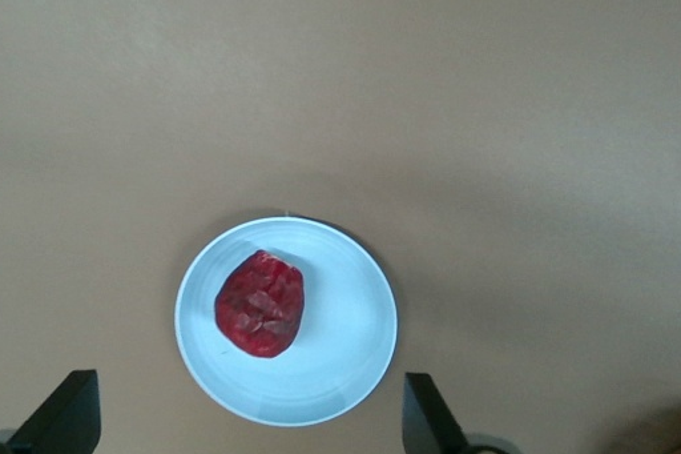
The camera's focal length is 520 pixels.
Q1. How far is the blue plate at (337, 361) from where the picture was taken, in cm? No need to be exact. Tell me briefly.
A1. The blue plate at (337, 361) has a depth from the camera of 48 cm.

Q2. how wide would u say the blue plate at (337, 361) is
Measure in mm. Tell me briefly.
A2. The breadth of the blue plate at (337, 361) is about 199 mm.

